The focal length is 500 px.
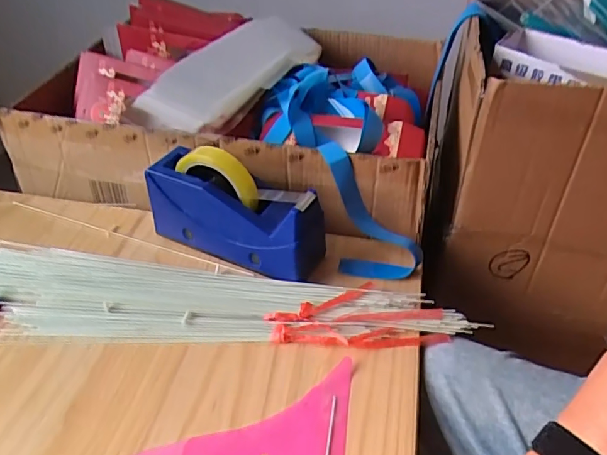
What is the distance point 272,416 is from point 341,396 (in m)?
0.064

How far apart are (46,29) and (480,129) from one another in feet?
4.413

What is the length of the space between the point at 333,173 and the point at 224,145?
14.2cm

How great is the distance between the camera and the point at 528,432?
0.413m

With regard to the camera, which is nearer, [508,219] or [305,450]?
[305,450]

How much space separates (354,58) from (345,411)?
2.395ft

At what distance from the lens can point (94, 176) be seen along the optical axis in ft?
2.299

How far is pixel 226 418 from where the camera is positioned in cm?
43.5

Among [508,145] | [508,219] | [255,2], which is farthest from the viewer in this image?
[255,2]

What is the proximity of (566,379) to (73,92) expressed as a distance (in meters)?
0.738

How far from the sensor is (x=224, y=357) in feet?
1.580

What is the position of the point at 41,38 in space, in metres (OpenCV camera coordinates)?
(-0.754, -0.543, 1.434)

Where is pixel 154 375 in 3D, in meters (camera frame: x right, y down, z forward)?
(-0.141, 0.140, 0.471)

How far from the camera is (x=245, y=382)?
1.511 ft

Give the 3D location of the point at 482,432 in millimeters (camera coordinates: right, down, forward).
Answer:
(154, 176, 429)

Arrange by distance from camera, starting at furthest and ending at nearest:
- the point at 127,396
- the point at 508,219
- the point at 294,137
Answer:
the point at 294,137 → the point at 508,219 → the point at 127,396

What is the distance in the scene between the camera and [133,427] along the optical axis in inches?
17.14

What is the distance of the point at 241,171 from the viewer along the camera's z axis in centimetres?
54.2

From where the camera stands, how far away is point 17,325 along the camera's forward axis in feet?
1.680

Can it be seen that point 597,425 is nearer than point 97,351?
Yes

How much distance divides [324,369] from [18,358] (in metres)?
0.297

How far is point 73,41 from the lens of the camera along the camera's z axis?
4.721 ft
